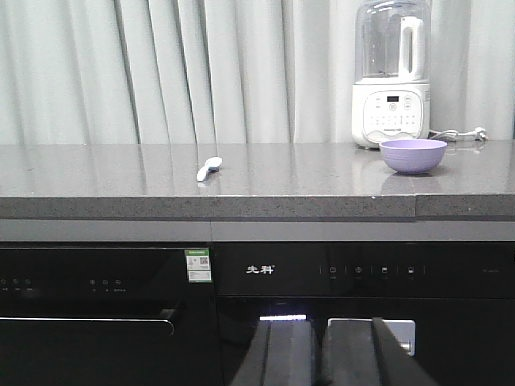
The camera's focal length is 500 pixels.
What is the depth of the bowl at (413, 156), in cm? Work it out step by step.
Actual span ≈ 11.3 cm
Edges: (383, 156), (442, 156)
Span in pixels = 442 - 383 = 59 px
Distance from the camera = focal length * actual span / span in pixels = 500 * 11.3 / 59 = 95.8 cm
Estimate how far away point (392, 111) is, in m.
1.234
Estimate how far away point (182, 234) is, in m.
0.906
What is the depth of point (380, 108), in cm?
123.6
